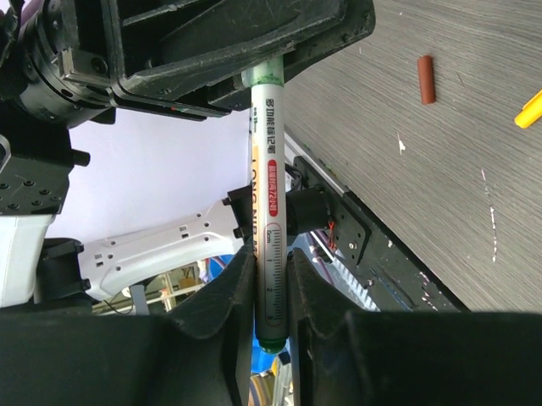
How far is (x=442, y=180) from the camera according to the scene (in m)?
0.343

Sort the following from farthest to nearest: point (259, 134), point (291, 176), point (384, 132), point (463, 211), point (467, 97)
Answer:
point (291, 176) > point (384, 132) > point (463, 211) > point (467, 97) > point (259, 134)

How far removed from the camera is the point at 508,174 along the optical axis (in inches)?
11.11

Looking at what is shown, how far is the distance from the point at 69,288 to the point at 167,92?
14.37 inches

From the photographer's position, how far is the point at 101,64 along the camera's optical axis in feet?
0.441

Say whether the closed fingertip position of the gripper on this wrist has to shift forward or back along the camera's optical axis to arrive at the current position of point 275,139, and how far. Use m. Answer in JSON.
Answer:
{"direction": "back", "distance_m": 0.021}

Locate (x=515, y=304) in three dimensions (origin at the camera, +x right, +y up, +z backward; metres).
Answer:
(0.204, -0.085, -0.298)

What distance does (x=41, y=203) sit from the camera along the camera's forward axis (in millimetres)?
257

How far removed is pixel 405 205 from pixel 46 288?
16.04 inches

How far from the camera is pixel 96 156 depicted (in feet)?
2.230

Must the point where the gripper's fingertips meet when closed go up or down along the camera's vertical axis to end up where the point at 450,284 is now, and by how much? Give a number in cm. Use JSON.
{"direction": "down", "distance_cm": 6.1}

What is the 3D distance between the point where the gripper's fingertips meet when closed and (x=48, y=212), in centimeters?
20.4

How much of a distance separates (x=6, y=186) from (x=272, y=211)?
19.6cm

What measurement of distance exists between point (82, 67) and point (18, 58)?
0.296 ft

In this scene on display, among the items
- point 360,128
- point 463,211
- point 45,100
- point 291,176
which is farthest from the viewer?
point 291,176

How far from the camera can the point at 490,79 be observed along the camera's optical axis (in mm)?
279

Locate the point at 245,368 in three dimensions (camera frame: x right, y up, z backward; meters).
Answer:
(-0.006, -0.040, -0.089)

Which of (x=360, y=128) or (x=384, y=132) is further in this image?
(x=360, y=128)

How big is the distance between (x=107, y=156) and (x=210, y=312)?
0.686 m

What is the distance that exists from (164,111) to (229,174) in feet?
2.206

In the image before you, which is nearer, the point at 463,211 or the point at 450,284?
the point at 463,211

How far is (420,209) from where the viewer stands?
0.378m

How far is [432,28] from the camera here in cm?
31.8

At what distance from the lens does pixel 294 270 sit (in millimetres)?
110

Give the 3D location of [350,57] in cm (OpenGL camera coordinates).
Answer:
(9.4, 17.3, -43.2)

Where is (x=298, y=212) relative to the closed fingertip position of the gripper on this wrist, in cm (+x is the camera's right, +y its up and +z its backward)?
(3.8, 0.6, -35.6)

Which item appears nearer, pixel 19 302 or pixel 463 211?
pixel 463 211
